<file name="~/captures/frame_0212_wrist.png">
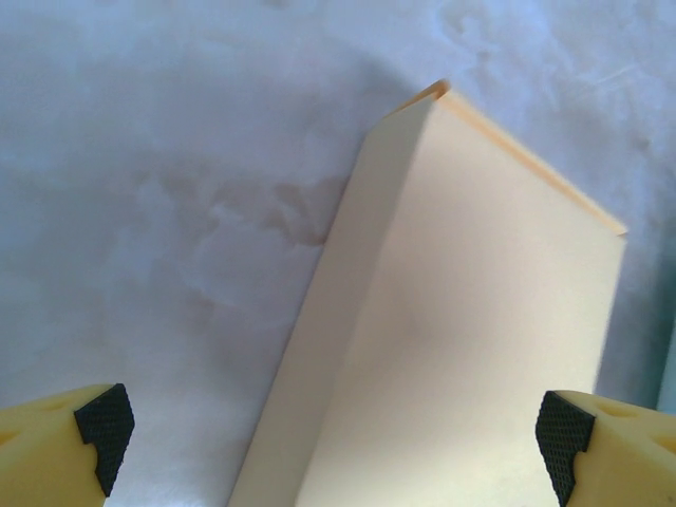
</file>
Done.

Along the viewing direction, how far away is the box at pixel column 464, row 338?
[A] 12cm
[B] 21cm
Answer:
A
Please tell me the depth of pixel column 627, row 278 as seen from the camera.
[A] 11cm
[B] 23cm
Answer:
B
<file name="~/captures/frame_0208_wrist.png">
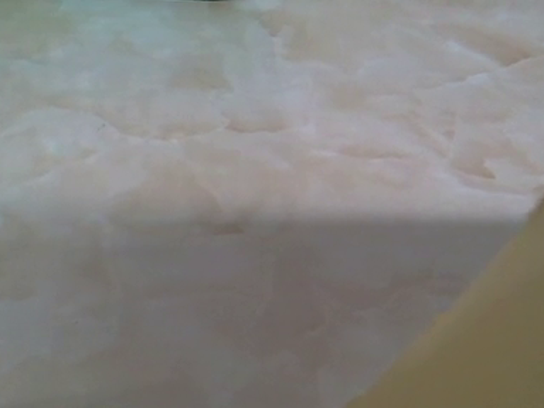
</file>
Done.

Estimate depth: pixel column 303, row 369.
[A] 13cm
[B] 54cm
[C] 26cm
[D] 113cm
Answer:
A
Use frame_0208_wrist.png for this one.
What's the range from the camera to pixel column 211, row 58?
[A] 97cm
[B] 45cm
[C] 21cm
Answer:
C
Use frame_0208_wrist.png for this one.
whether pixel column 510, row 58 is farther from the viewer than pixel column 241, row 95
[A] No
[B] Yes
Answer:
B
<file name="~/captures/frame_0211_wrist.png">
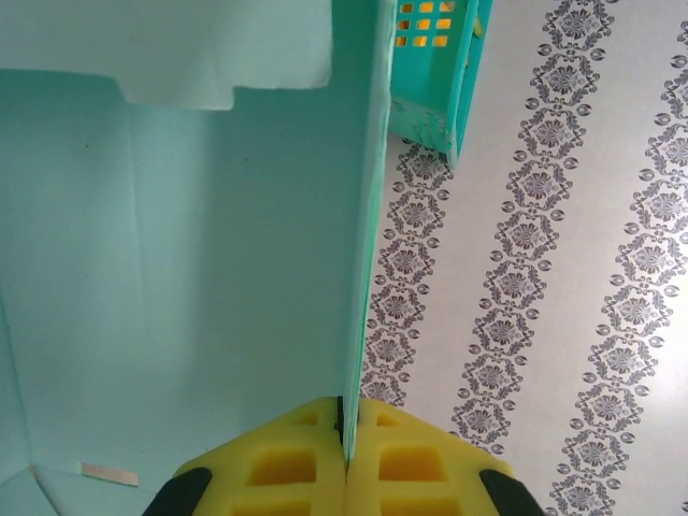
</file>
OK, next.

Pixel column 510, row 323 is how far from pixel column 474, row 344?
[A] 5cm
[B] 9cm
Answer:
A
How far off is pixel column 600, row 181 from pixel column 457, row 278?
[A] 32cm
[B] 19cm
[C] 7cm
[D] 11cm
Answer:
B
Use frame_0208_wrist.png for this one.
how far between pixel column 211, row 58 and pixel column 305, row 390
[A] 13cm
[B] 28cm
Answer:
A
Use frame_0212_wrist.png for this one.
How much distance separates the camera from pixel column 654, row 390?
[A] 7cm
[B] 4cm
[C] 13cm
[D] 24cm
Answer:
D
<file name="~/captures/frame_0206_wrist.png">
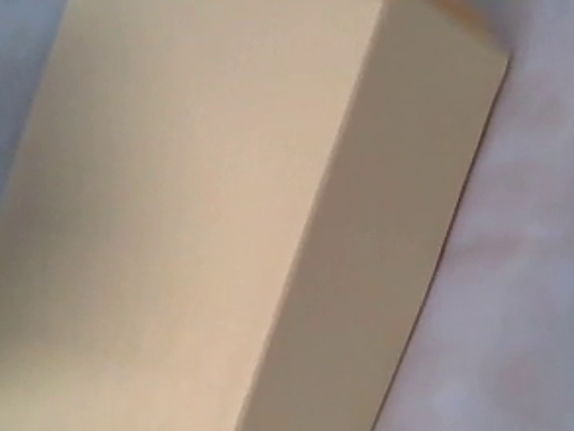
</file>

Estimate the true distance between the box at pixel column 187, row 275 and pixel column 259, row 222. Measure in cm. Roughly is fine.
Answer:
2cm
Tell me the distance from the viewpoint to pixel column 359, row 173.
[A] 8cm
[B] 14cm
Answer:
B
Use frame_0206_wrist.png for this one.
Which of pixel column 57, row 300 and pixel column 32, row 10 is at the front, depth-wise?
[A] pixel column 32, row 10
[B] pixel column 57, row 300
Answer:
B
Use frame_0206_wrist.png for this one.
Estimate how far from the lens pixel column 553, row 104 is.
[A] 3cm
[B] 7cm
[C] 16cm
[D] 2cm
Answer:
C
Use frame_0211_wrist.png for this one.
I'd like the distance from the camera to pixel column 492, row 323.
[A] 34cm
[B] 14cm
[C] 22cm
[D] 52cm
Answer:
D
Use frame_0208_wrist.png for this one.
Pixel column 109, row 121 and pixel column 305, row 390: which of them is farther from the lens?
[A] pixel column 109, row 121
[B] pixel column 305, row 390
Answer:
A
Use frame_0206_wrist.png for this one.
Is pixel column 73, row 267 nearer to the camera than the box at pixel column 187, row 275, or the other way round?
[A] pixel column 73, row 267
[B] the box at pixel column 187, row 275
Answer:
B
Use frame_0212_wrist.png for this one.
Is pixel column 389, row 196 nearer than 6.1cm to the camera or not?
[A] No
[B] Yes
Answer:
A
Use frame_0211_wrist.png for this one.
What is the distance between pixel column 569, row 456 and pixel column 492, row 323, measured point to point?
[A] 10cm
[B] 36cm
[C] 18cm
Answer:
C
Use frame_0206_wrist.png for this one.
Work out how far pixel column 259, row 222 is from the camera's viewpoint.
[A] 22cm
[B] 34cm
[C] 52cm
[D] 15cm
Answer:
D
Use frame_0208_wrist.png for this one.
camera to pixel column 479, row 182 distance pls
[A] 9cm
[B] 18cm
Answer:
B
